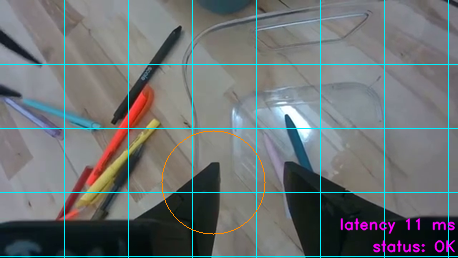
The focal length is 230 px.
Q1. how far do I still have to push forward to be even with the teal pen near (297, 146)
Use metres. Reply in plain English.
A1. 0.115 m forward.

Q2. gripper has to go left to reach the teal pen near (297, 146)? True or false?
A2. False.

